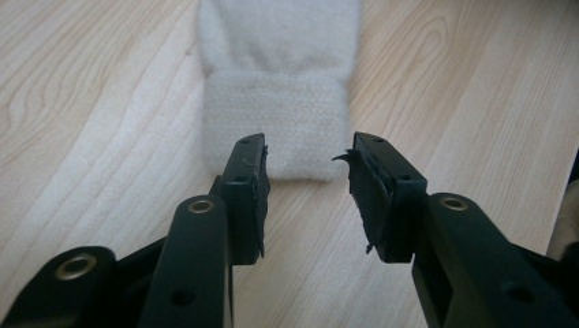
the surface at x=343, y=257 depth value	15 centimeters
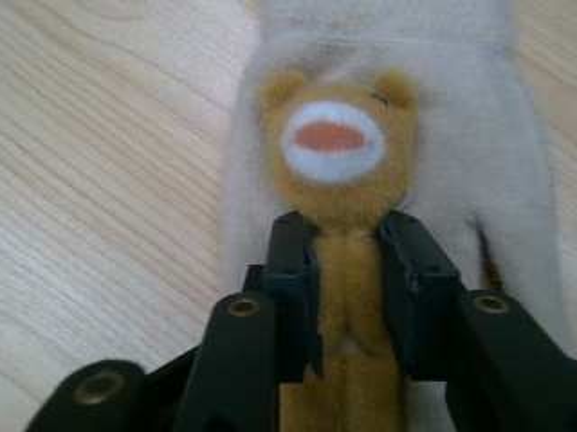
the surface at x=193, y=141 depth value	13 centimeters
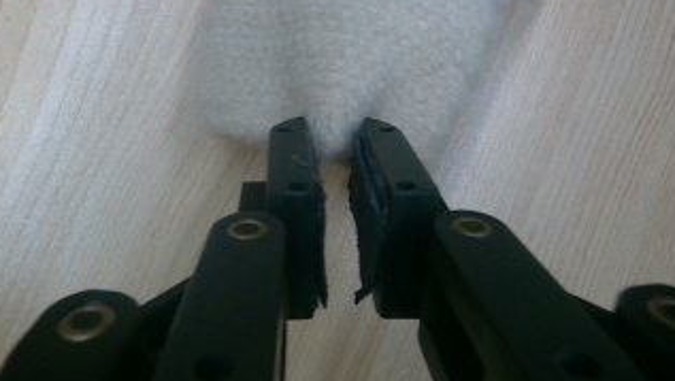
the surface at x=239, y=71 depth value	12 centimeters
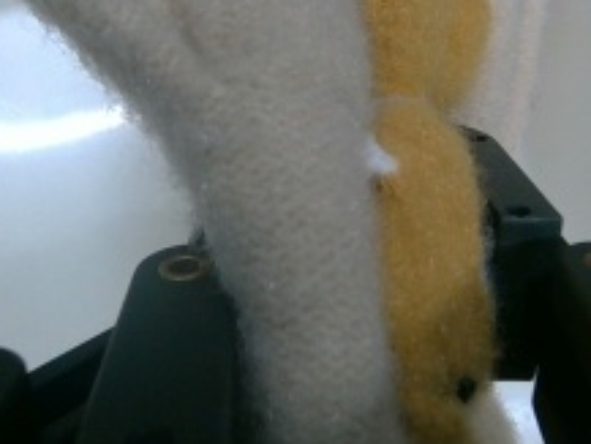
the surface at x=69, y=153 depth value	21 centimeters
